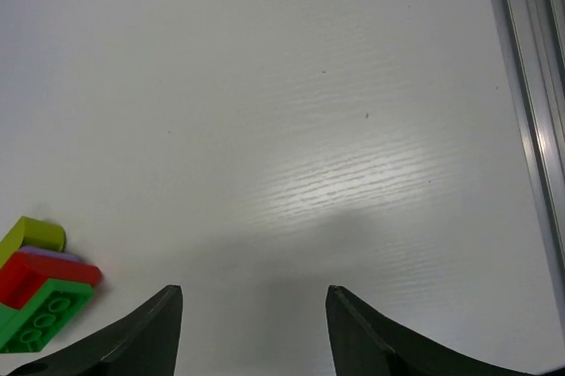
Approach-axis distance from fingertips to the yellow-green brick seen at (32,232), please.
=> Approx. 97 millimetres.
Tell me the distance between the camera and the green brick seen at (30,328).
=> Approx. 252 millimetres.
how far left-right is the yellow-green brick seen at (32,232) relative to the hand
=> Left by 152 millimetres.
